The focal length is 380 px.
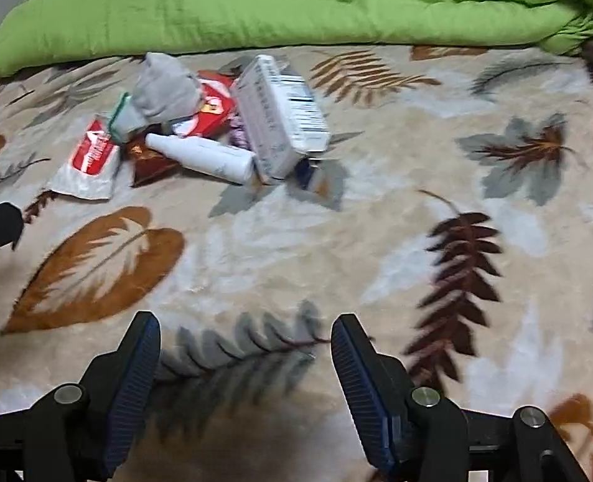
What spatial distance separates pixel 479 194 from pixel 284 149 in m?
0.16

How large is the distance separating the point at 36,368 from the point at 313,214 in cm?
23.5

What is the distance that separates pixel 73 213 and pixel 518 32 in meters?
0.63

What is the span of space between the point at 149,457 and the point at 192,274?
0.13 meters

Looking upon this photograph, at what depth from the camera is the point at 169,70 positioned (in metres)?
0.28

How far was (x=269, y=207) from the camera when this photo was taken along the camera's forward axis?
11.70 inches

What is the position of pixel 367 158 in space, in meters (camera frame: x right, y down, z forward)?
(0.063, -0.071, 0.324)

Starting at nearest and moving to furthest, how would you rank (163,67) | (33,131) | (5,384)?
(5,384) < (163,67) < (33,131)

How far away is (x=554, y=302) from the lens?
0.702 feet

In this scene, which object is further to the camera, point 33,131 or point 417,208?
point 33,131

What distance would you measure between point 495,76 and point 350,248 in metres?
0.34

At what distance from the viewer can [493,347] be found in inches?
7.95

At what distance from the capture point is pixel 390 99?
37.3 centimetres

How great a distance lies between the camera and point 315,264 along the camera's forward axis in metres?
0.26

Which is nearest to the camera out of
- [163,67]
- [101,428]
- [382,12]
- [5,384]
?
[101,428]

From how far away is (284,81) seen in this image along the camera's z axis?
317mm

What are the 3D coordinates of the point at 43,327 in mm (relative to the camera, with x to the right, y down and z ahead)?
(-183, 67, 230)

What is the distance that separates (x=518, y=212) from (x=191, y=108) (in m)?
0.29

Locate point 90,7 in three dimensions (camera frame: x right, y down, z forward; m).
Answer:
(-0.335, -0.394, 0.485)

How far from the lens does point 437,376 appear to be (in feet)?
0.64

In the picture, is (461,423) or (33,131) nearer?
(461,423)

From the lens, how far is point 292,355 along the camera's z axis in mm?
213
